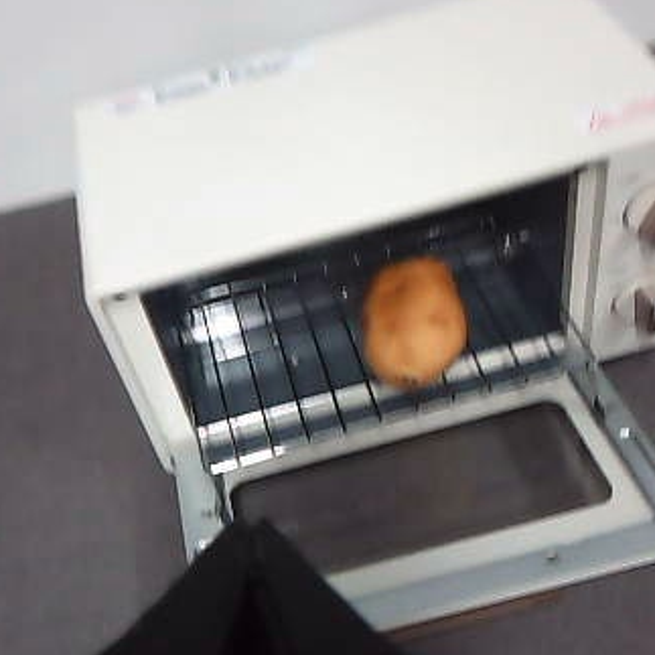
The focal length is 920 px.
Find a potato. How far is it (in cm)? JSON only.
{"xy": [414, 321], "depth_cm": 53.5}
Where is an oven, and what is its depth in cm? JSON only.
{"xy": [396, 108], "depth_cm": 55.6}
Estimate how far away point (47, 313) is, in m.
0.819
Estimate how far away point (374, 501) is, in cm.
61.8
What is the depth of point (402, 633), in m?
0.549
